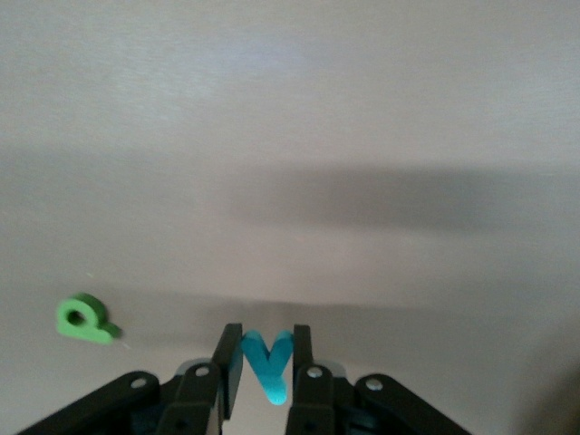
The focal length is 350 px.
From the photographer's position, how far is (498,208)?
172 mm

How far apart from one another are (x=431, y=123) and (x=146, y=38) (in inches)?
5.57

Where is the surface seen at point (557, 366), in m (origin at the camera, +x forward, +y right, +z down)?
(0.190, 0.145, 0.081)

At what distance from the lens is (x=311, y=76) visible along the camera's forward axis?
0.539ft

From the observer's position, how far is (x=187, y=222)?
0.19 m

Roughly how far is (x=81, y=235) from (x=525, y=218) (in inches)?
9.18

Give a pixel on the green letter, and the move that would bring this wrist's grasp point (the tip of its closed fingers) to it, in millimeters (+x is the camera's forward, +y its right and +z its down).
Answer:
[85,320], offset (38, -109, -1)

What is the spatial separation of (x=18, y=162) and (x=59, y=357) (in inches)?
4.65

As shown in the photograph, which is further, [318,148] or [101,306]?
[101,306]

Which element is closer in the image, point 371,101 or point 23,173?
point 371,101

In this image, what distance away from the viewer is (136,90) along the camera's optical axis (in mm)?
171

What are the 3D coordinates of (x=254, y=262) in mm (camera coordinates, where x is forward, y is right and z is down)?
(188, -20, 23)

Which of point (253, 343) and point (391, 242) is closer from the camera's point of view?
point (253, 343)

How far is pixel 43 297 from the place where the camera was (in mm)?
203

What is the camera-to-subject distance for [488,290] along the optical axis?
0.600 feet

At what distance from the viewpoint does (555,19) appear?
152mm

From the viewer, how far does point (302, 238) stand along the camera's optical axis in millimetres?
183

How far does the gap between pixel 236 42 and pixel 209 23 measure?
1.5cm
